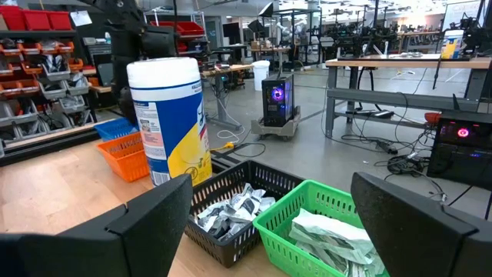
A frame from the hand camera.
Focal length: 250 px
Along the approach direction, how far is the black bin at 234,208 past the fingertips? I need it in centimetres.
17.1
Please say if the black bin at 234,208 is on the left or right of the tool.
left
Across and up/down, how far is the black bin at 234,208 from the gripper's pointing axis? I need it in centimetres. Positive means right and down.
(-2.9, 13.8)
